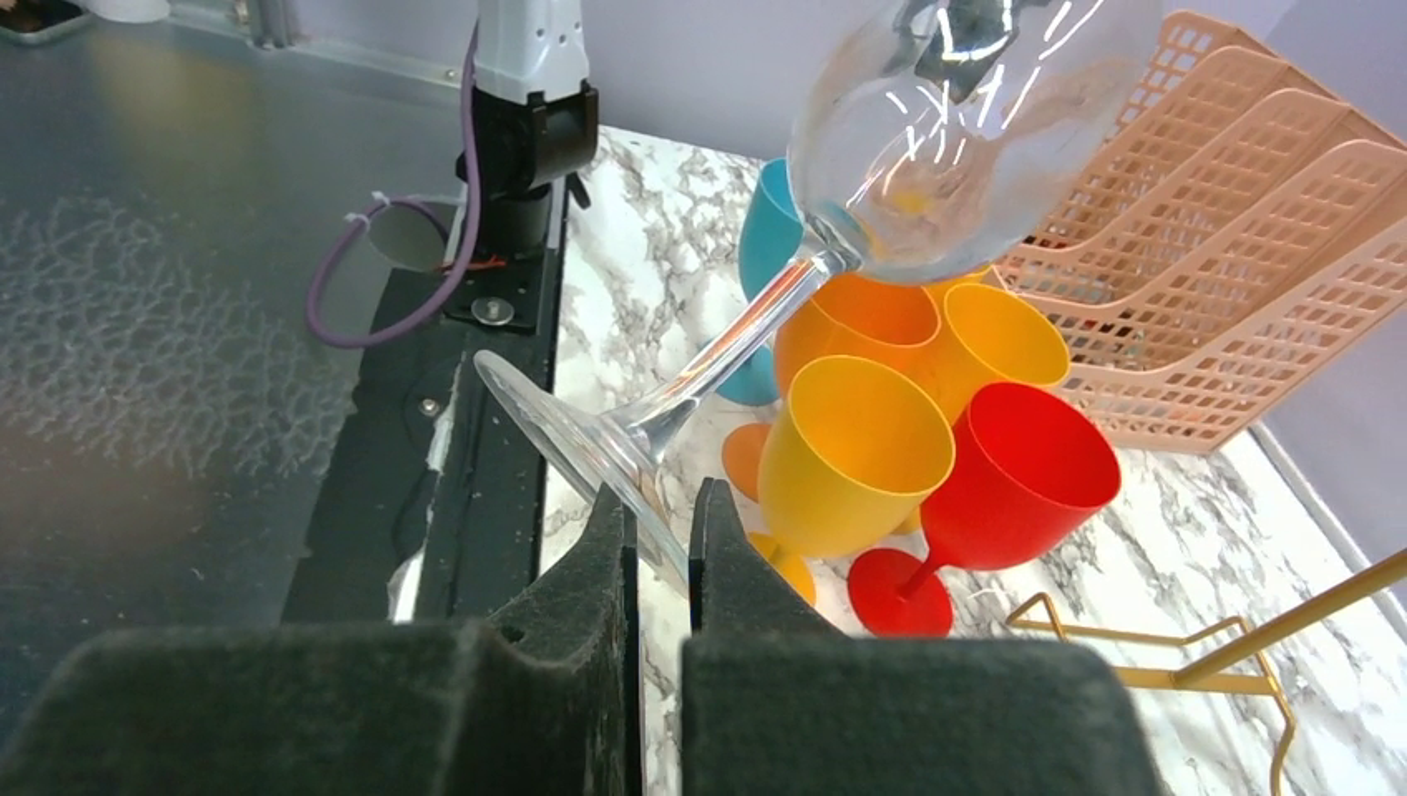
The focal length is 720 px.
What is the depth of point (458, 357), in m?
0.505
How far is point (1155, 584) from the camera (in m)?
0.553
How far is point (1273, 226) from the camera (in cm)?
57.8
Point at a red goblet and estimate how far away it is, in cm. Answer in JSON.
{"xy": [1057, 446], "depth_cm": 39.0}
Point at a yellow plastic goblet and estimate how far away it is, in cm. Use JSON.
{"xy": [856, 448], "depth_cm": 37.8}
